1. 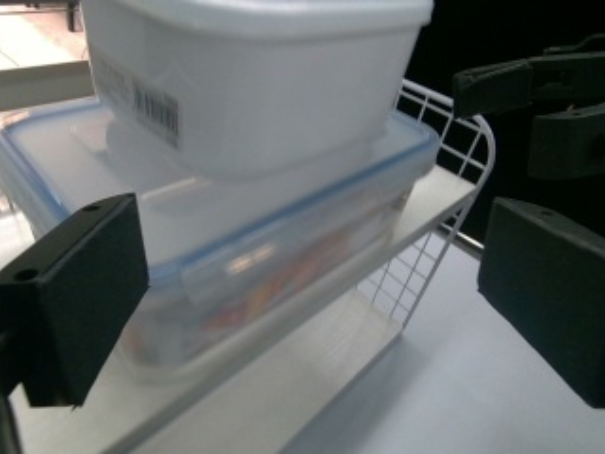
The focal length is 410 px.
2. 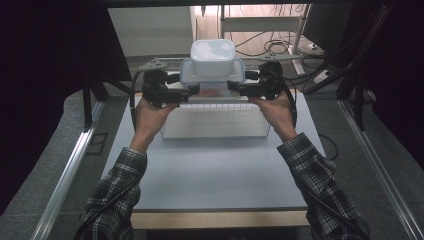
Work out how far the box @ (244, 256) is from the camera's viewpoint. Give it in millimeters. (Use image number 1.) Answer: 142 mm.
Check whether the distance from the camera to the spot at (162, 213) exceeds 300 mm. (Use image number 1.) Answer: No.
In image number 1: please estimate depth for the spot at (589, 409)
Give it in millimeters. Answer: 431 mm.
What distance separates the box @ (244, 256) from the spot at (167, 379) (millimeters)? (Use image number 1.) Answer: 66 mm.
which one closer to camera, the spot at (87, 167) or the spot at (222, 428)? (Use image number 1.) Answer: The spot at (87, 167).
